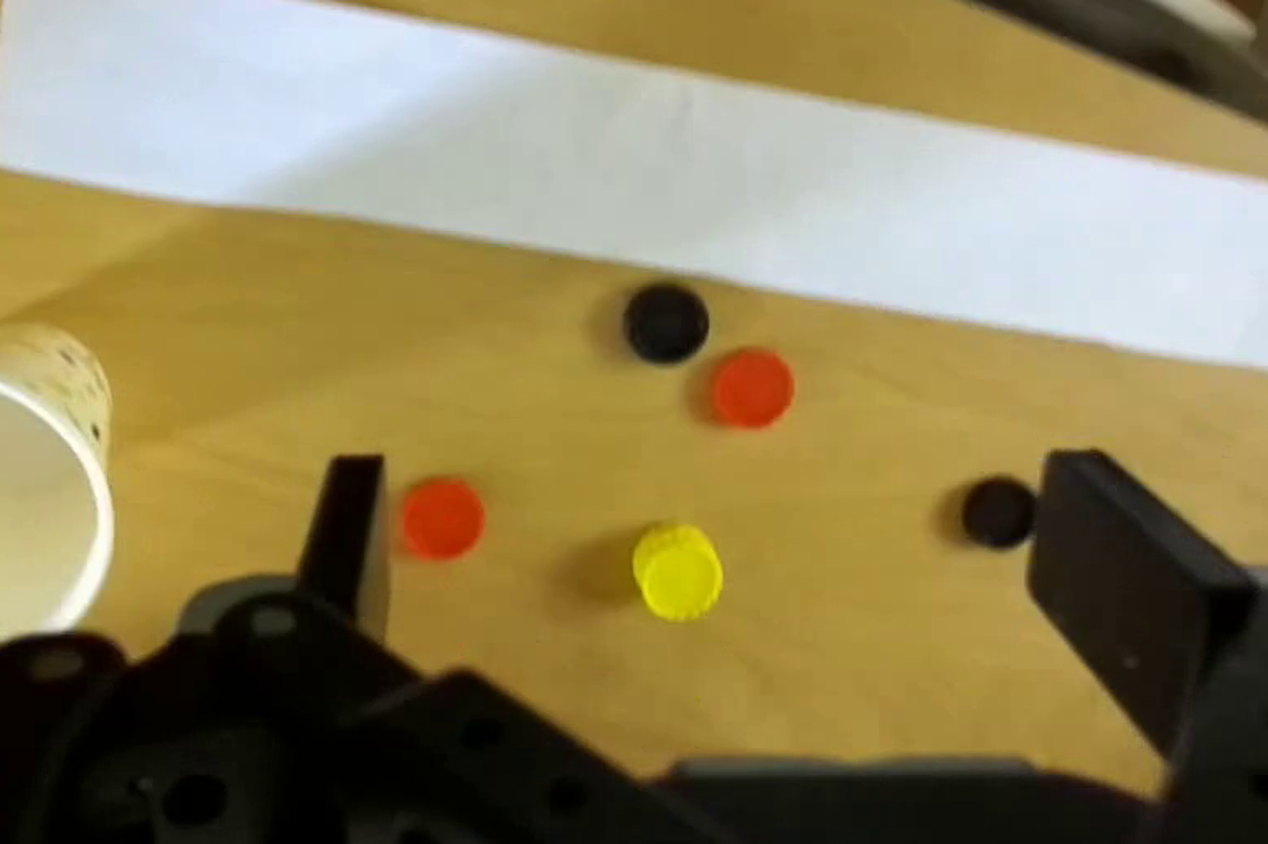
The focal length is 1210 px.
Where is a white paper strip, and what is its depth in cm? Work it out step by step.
Location: (200, 89)
Opposite edges: (745, 283), (782, 90)
Apparent span = sqrt((782 - 745)^2 + (283 - 90)^2) = 197 px
Real span ≈ 7.2 cm
Depth = focal length * real span / apparent span = 1210 * 7.2 / 197 = 44.2 cm
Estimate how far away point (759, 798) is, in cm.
9.5
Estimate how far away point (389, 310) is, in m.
0.439
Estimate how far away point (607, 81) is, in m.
0.432
